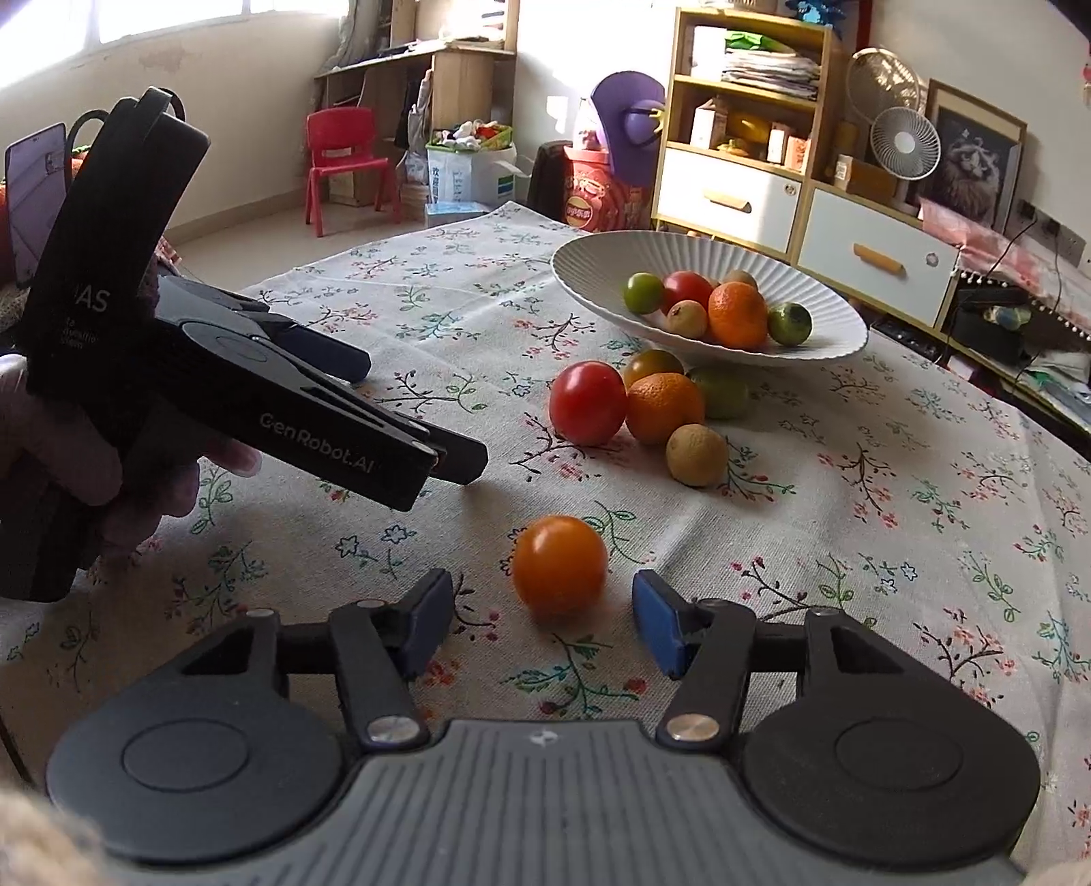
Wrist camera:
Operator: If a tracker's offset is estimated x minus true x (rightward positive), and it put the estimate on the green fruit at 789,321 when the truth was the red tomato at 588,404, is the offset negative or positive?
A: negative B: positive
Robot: B: positive
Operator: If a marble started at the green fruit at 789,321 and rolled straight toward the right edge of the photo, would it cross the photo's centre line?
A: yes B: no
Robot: B: no
